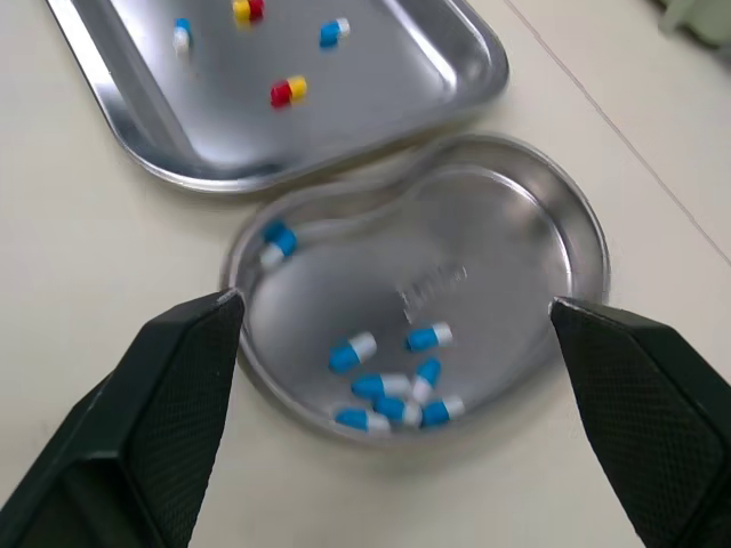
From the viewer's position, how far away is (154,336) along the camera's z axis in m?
0.070

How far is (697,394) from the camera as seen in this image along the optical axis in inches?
2.38

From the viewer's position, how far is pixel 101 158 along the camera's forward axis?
19.9cm

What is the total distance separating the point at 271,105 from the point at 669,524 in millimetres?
231

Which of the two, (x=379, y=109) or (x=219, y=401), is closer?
(x=219, y=401)

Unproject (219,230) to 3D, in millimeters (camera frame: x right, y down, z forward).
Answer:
(-64, -20, 194)

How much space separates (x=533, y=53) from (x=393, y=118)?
13.3 cm

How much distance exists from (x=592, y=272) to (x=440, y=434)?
11.2cm

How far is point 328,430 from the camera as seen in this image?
0.489 feet

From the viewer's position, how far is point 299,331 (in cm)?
17.8

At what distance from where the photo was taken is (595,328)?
84 millimetres

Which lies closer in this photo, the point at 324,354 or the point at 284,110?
the point at 324,354

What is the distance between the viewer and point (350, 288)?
19.4 centimetres

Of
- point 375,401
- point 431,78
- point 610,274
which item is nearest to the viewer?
point 375,401

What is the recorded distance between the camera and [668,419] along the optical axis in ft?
0.208

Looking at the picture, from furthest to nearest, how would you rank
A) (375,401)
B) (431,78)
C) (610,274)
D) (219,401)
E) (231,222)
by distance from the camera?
(431,78) > (610,274) > (231,222) > (375,401) > (219,401)

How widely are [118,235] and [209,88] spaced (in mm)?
97

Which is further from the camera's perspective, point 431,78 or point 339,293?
point 431,78

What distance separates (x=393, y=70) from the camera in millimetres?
263

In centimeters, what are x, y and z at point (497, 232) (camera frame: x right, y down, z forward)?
(6.6, -2.2, 22.2)

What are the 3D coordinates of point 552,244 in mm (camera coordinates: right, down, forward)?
(94, -16, 224)

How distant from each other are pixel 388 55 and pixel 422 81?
27mm
